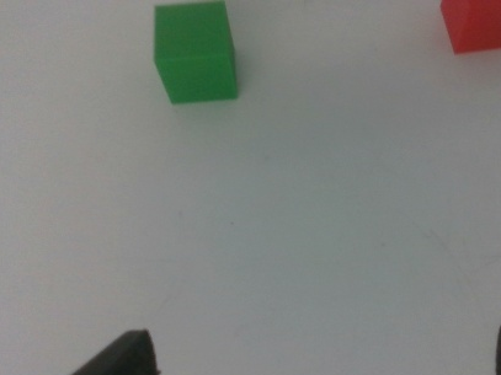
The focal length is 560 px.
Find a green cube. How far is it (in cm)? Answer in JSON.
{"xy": [196, 49], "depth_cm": 38.8}
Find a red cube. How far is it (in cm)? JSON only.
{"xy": [486, 22], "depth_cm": 41.2}
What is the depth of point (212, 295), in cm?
36.6
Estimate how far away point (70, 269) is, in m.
0.377
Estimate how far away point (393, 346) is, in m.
0.348
